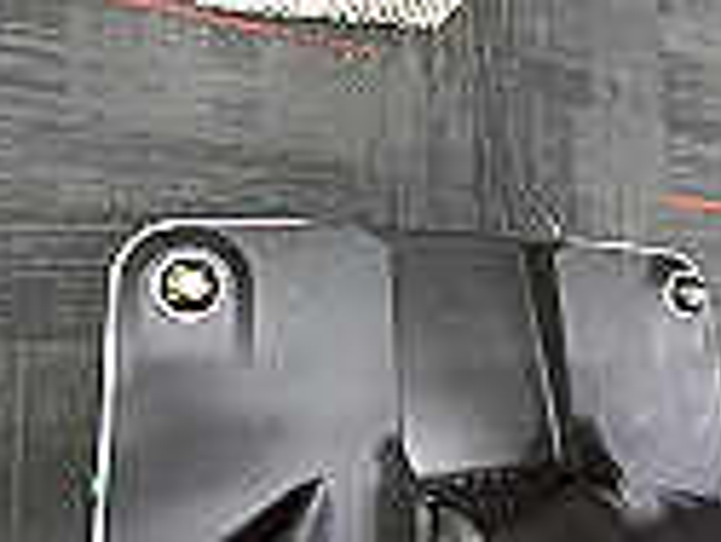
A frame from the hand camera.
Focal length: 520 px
Query: What's the depth to pixel (545,325)? Tell me briefly.
Result: Looks like 555 millimeters.
Query: Report the point-to-point distance between pixel (498,141) and pixel (2,239). Answer in a sentence.
Result: My estimate is 710 millimeters.
Query: depth of pixel (89,49)
Tell me briefly.
Result: Close to 667 millimeters.
Query: Pixel (2,239) is how far from the camera? Tell me briefly.
Result: About 617 millimeters.
